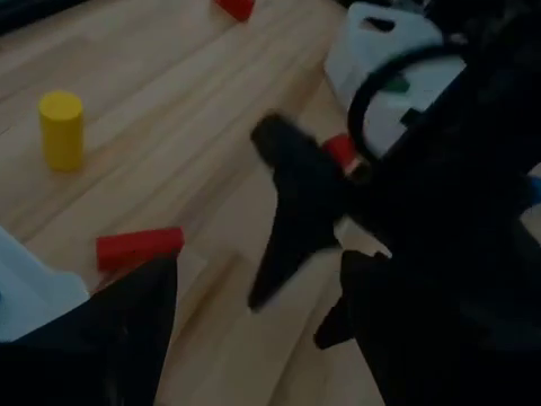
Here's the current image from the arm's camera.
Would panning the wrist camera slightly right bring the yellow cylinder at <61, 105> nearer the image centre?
no

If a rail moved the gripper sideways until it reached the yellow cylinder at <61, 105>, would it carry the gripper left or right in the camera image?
left

